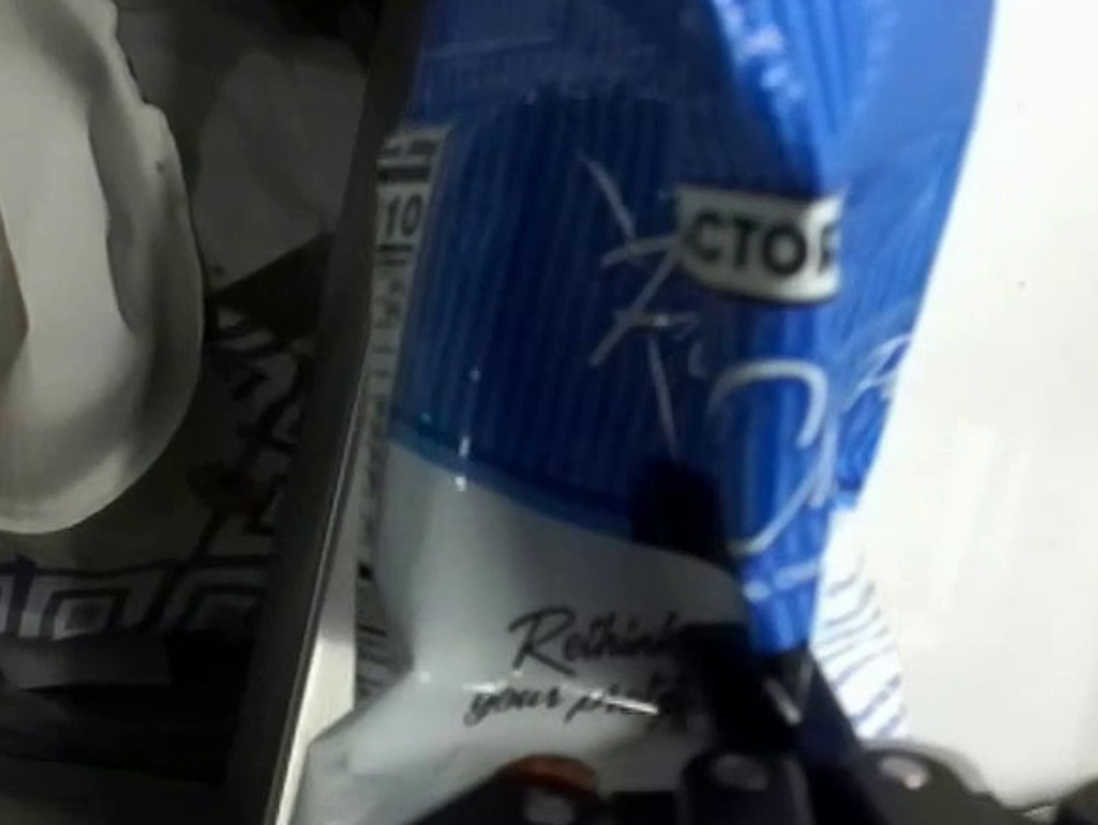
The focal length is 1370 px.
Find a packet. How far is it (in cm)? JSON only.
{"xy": [673, 150], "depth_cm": 12.9}
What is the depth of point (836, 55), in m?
0.121
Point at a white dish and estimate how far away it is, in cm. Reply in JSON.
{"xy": [15, 150], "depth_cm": 37.4}
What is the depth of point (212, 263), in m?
0.446
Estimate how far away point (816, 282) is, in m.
0.126
